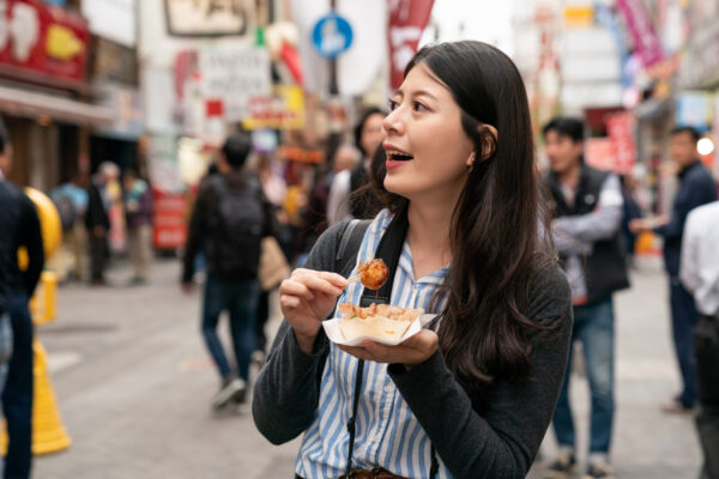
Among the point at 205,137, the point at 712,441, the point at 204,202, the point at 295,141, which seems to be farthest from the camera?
the point at 295,141

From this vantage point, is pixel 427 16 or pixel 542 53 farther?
pixel 542 53

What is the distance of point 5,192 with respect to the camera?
4555mm

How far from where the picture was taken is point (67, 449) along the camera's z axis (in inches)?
239

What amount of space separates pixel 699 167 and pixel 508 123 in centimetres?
555

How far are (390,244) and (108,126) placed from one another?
774 inches

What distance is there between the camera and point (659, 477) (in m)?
5.37

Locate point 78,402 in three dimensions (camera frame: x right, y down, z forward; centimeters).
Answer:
(-240, 139, 741)

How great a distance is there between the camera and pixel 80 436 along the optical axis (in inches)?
252

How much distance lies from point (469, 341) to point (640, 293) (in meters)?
13.4

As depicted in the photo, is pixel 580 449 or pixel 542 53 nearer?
pixel 580 449

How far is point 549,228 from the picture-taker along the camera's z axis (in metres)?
2.21

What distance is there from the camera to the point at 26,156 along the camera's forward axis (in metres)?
18.5

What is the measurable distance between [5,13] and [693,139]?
495 inches

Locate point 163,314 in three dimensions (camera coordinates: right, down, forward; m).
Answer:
(-2.85, 1.09, 12.66)

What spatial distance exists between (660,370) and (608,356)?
142 inches

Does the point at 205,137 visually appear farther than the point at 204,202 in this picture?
Yes

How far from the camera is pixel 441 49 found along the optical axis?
79.2 inches

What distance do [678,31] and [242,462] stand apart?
24220mm

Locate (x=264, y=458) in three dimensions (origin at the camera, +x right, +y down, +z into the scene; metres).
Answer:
(-0.64, 1.46, 5.82)

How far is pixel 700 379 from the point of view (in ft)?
13.6

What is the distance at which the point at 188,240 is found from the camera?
7.29 m

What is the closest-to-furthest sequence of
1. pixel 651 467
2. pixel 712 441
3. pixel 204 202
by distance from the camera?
pixel 712 441
pixel 651 467
pixel 204 202
